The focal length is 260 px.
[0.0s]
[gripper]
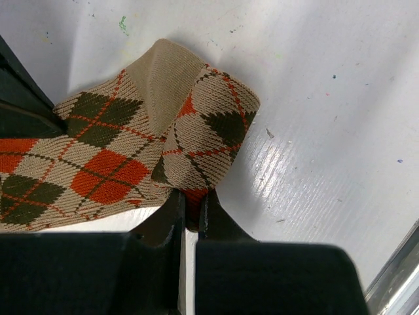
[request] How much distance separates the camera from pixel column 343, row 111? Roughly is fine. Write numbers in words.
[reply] One hundred forty-eight millimetres.
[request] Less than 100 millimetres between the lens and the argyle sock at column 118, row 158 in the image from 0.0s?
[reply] No.
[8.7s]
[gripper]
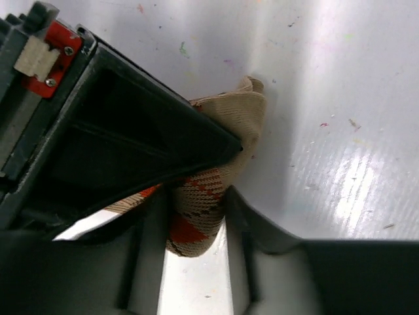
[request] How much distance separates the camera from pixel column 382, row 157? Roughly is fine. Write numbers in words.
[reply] One hundred thirty-two millimetres.
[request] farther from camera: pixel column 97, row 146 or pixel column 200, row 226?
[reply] Pixel column 200, row 226.
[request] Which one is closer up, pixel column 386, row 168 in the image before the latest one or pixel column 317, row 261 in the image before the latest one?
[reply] Pixel column 317, row 261 in the image before the latest one.
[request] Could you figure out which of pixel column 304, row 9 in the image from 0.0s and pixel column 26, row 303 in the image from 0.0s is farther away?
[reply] Pixel column 304, row 9 in the image from 0.0s.
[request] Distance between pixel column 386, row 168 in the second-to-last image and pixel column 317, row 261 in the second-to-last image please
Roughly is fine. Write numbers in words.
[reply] One hundred fifty-three millimetres.
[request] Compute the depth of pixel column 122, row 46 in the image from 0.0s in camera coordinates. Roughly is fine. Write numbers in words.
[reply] One hundred fifty-one millimetres.
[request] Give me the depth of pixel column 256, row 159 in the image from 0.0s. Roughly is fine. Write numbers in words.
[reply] One hundred sixty millimetres.
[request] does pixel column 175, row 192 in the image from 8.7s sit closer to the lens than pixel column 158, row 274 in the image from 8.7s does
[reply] No.
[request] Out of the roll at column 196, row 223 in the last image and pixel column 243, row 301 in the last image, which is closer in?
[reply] Pixel column 243, row 301 in the last image.
